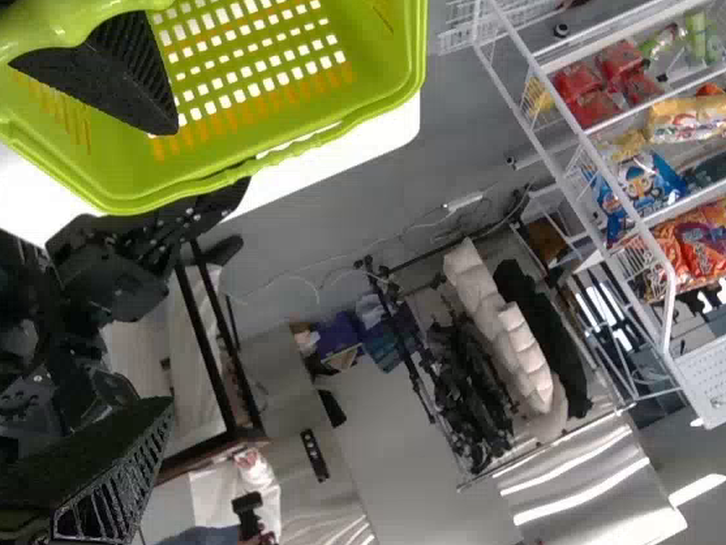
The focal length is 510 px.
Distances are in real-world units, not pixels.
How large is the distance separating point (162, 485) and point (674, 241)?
168.6 cm

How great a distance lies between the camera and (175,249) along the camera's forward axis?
438 mm

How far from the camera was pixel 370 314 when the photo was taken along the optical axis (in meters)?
4.162

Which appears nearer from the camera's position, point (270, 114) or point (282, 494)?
point (270, 114)

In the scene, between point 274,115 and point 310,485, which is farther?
point 310,485

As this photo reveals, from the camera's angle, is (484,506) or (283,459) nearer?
(283,459)

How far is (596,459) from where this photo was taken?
133.64 inches

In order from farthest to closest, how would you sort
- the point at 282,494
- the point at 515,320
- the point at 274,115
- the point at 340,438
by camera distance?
the point at 340,438, the point at 282,494, the point at 515,320, the point at 274,115

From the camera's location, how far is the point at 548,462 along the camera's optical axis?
11.219ft

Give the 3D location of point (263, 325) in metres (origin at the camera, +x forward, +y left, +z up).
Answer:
(3.725, 0.709, -0.379)

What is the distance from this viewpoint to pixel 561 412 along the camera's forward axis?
302.9cm

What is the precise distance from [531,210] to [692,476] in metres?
3.501

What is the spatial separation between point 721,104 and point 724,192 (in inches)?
9.72

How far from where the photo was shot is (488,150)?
2.805m

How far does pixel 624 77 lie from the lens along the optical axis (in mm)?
1473

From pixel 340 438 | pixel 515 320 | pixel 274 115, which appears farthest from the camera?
pixel 340 438

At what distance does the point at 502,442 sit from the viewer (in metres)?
3.026

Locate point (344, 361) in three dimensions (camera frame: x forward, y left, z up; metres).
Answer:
(4.499, 0.156, -0.779)

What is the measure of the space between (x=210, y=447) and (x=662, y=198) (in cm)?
154.0

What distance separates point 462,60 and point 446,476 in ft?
12.643

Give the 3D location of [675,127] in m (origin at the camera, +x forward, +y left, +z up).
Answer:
(1.358, -0.859, 0.400)

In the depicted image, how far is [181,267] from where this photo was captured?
6.013 feet

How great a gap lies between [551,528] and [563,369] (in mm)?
1154
